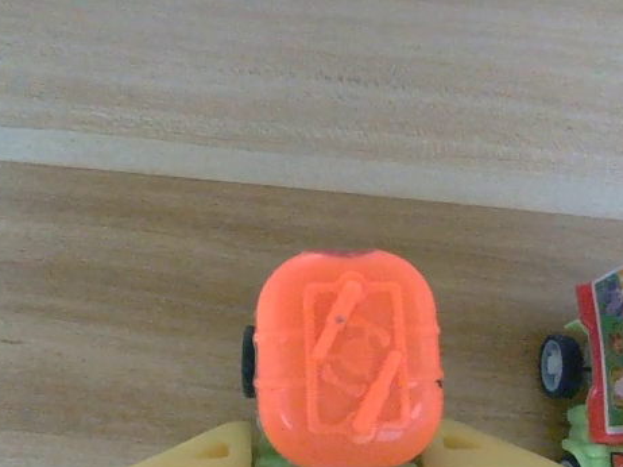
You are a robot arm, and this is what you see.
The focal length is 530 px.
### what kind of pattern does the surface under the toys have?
It has a wood-grain pattern with a pale stripe running across it.

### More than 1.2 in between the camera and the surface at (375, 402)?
Yep

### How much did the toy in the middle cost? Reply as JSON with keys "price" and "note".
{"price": null, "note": "can't tell the price from the photo"}

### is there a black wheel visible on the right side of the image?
Yes, there is.

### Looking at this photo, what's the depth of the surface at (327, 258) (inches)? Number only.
2.7

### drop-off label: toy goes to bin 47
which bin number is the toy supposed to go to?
The toy should go to bin 47.

